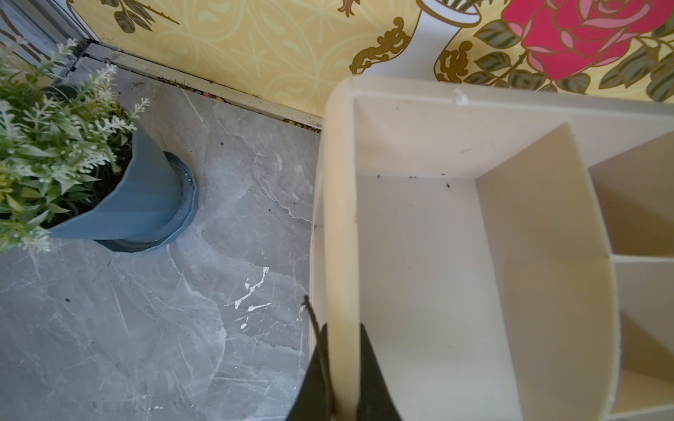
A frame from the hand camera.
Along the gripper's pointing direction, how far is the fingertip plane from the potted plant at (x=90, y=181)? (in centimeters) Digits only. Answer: 11.4
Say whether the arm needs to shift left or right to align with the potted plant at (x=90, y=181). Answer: left
